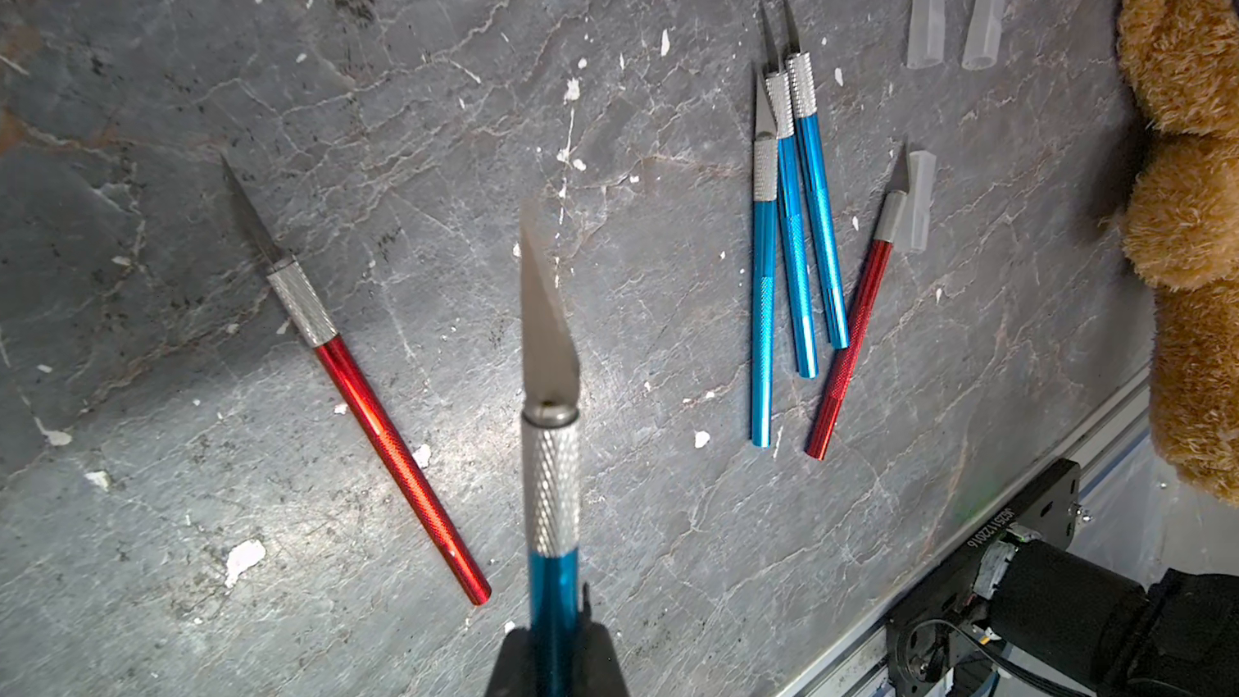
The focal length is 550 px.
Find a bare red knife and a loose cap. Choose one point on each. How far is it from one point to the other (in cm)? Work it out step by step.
Bare red knife: pixel (383, 428), depth ≈ 15.1 cm
Loose cap: pixel (921, 200), depth ≈ 23.8 cm
Gap in the image plane ≈ 22.0 cm
Depth gap = 23.8 - 15.1 = 8.7 cm
Distance = sqrt(gap in the image plane^2 + depth gap^2) = sqrt(22.0^2 + 8.7^2) = 23.7 cm
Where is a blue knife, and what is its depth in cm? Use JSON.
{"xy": [551, 480], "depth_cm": 7.1}
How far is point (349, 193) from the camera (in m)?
0.141
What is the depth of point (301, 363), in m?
0.144
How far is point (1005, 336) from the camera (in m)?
0.313
